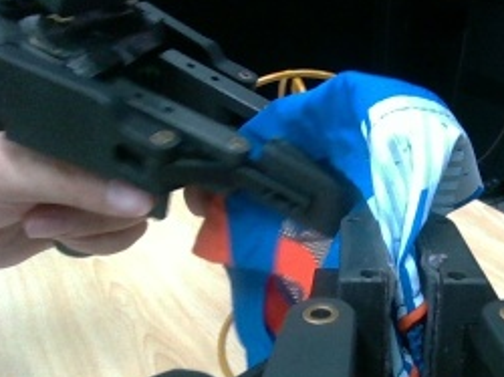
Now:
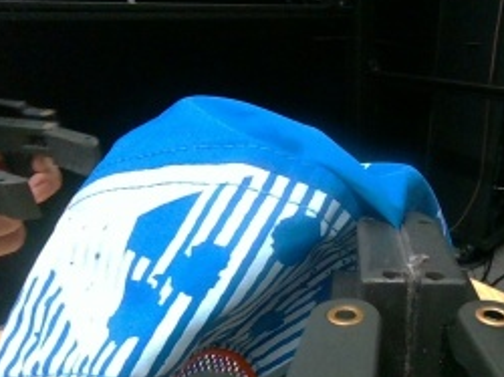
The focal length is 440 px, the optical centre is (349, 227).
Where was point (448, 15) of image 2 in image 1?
out of view
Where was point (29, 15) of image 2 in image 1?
out of view
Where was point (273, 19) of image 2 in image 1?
out of view
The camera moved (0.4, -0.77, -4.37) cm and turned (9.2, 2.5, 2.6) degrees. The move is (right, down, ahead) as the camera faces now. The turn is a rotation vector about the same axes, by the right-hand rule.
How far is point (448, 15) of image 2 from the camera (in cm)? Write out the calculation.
Same point in image 1: out of view, so can't triangulate
Depth by eye ≈ 146.7 cm
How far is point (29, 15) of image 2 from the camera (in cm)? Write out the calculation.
Same point in image 1: out of view, so can't triangulate
Depth by eye ≈ 95.3 cm
